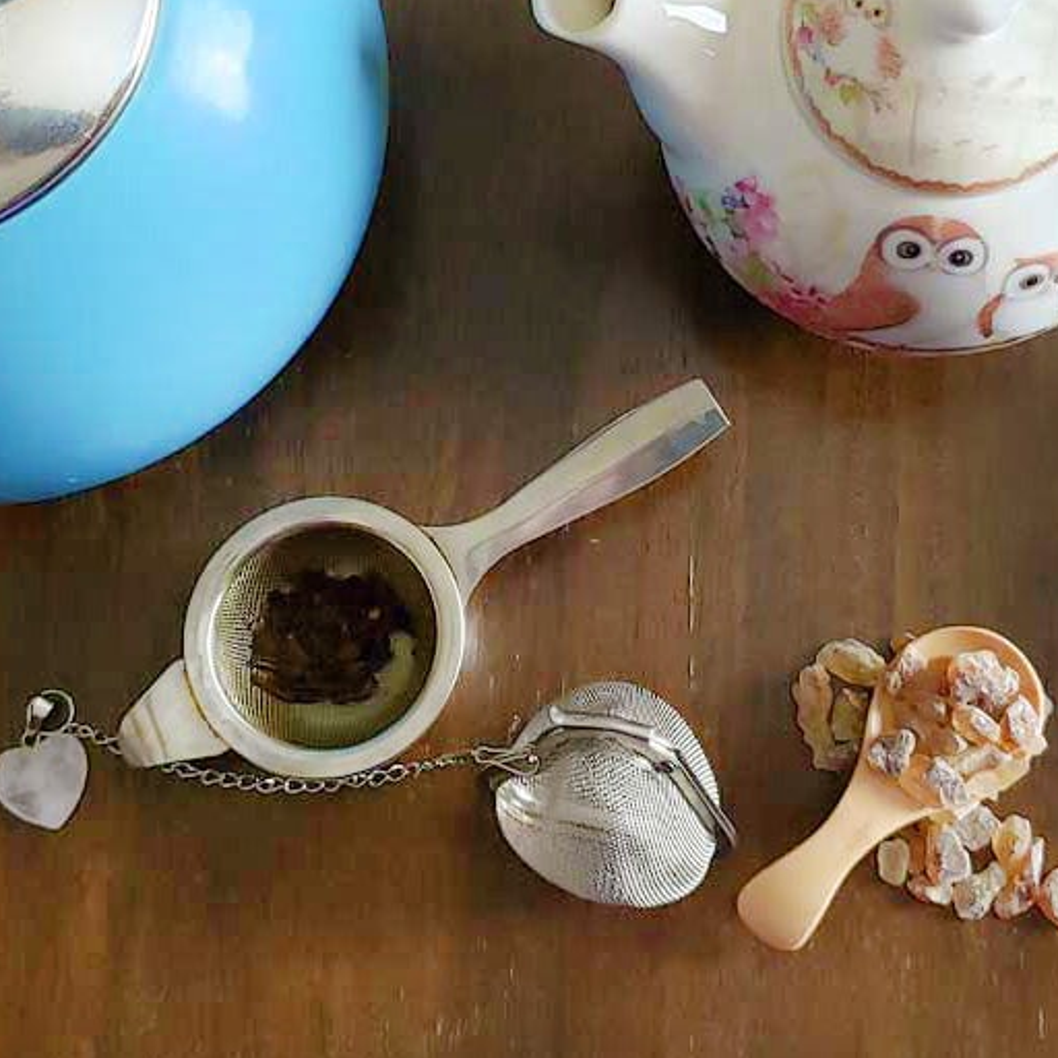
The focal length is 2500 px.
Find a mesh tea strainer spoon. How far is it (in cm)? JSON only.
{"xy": [372, 602], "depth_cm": 53.2}
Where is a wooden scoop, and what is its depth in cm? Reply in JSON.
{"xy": [873, 806], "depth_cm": 52.2}
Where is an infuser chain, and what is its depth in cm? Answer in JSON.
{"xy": [69, 724], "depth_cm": 52.8}
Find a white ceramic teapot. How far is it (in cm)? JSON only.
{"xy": [939, 83], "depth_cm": 46.0}
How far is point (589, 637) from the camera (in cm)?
53.9
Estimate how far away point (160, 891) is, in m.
0.527
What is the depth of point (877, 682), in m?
0.530
